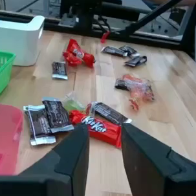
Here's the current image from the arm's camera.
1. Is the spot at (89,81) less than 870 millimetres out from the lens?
Yep
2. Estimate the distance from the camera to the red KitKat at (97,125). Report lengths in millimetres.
298 millimetres, roughly.
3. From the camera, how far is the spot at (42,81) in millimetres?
The camera is 401 millimetres from the spot at (42,81).
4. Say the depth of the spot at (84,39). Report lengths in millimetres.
654 millimetres from the camera.
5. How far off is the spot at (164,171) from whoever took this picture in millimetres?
About 62 millimetres.
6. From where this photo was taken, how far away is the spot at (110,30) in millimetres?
Approximately 717 millimetres.
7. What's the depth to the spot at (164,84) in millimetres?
479 millimetres.
